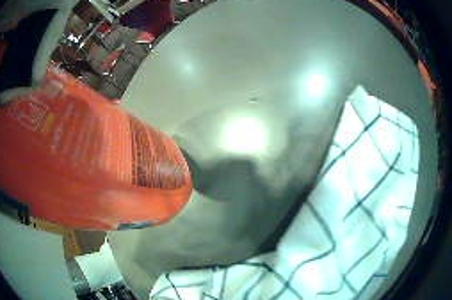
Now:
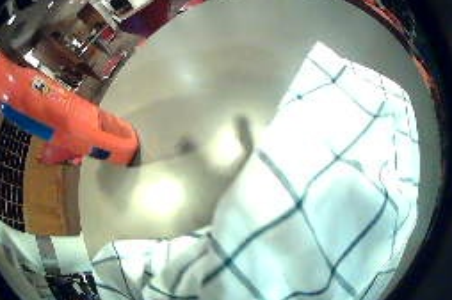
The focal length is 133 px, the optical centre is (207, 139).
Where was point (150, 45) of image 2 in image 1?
[164, 49]
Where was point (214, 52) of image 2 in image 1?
[250, 73]
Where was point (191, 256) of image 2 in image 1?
[252, 281]
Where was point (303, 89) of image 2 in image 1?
[346, 142]
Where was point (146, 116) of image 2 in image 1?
[181, 147]
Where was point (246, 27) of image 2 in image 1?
[278, 41]
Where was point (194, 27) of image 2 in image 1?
[216, 32]
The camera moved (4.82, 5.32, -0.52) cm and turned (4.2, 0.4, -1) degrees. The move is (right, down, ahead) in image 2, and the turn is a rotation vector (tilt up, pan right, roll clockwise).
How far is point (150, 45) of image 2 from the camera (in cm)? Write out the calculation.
In image 1: (164, 49)
Lens distortion: too large to triangulate
Depth ≈ 27.1 cm
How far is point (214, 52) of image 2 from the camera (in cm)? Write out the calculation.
In image 1: (250, 73)
Lens distortion: too large to triangulate
Depth ≈ 17.8 cm
